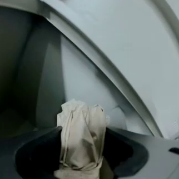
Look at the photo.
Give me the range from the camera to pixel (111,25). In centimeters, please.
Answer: 8.8 cm
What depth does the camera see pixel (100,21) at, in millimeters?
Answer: 86 mm
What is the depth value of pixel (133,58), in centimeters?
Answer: 10.3 cm
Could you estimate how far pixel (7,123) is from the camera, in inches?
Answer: 8.2 in
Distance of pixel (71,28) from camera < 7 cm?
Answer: nope
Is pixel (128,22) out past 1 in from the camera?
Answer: yep
